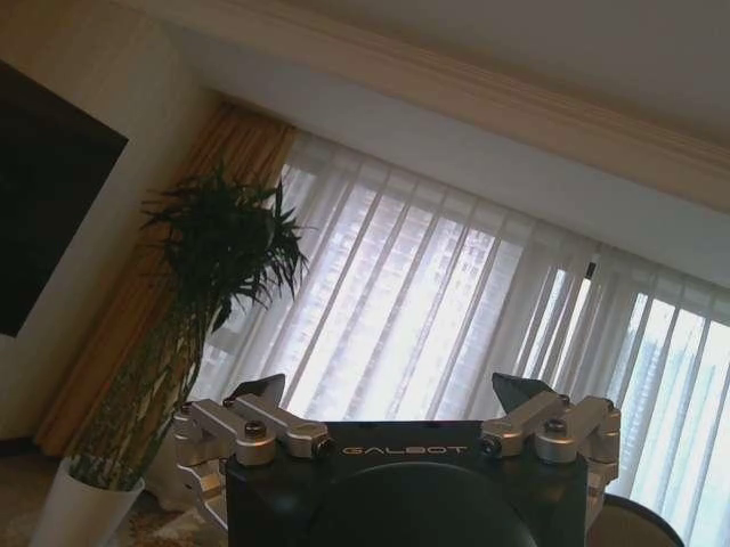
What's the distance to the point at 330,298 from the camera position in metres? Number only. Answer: 2.64
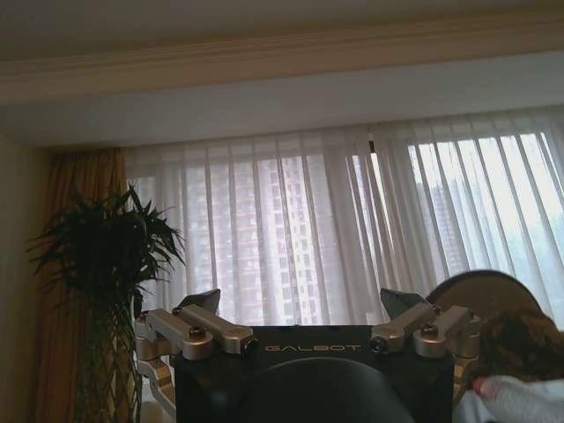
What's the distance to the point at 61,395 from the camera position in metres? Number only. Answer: 2.15
